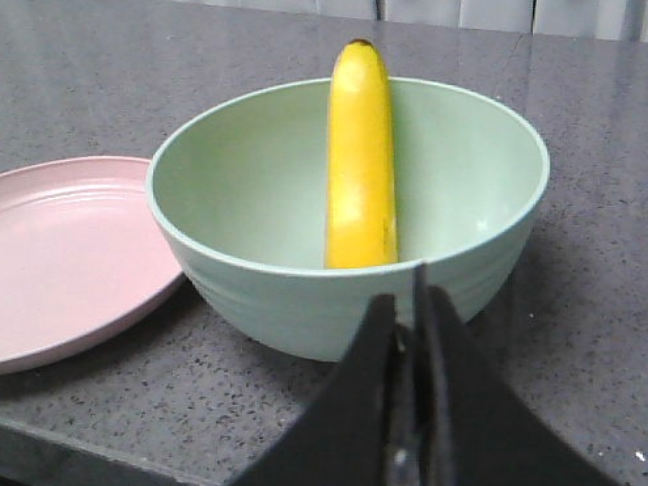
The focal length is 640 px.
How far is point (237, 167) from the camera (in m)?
0.388
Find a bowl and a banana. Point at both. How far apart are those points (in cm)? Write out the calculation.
Bowl: pixel (237, 178), depth ≈ 38.7 cm
Banana: pixel (359, 189), depth ≈ 35.6 cm
Offset across the image ≈ 7.5 cm
Depth offset = 38.7 − 35.6 = 3.1 cm
Distance = √(offset across the image² + depth offset²) = √(7.5² + 3.1²) = 8.1 cm
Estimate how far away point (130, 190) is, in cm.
46.2
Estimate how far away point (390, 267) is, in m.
0.249
